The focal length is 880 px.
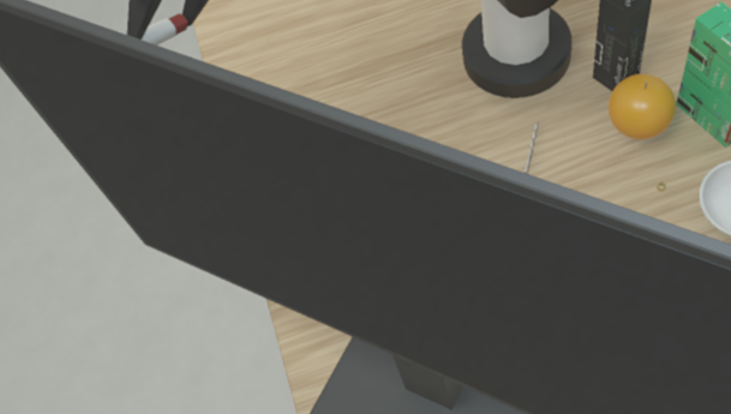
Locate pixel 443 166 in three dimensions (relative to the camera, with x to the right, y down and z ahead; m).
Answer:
(0.041, -0.021, 0.462)

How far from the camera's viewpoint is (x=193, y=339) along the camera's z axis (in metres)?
1.99

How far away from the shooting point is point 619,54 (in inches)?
40.43

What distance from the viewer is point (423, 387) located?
890 millimetres

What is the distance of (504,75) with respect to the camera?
109.1 centimetres

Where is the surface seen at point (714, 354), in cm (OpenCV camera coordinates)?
(19.7, 8.3, 48.7)

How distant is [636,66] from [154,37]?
584mm

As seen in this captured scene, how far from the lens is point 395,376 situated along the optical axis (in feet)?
3.09

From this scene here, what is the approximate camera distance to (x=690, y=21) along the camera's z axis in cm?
112.9

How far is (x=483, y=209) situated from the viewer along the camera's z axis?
0.48 meters

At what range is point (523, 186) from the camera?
17.26 inches

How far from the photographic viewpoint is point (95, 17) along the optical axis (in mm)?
2569

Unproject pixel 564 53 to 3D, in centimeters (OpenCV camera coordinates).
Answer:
(24.9, -19.2, 109.2)
